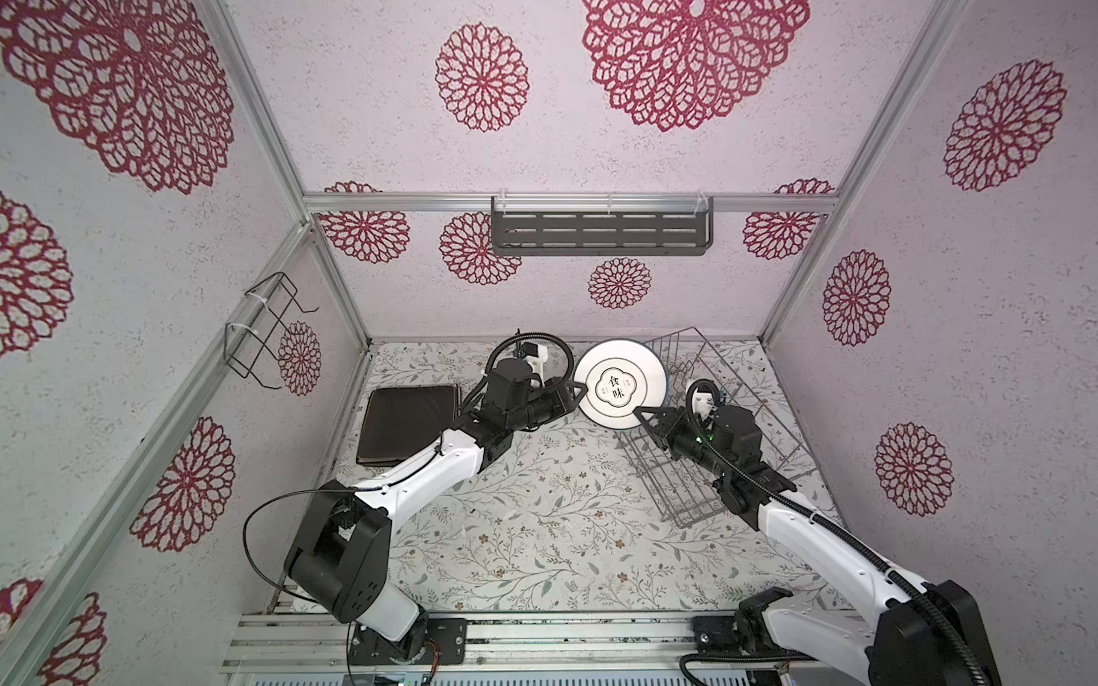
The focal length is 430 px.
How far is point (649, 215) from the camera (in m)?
0.98
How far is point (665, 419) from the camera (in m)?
0.74
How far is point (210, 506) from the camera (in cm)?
71.0
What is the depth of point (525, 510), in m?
0.91
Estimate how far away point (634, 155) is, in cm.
88.2
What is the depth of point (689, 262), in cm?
109.9
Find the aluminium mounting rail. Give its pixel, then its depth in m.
(528, 642), 0.772 m
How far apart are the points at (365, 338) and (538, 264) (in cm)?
56.0
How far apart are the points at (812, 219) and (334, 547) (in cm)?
116.1
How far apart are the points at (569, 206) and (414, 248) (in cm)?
39.4
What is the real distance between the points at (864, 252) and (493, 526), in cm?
98.0
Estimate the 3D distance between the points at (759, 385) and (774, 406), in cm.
7.3
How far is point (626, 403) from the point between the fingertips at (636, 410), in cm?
2.1
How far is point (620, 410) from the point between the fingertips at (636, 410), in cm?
3.0
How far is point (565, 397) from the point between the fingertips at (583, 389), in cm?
8.0
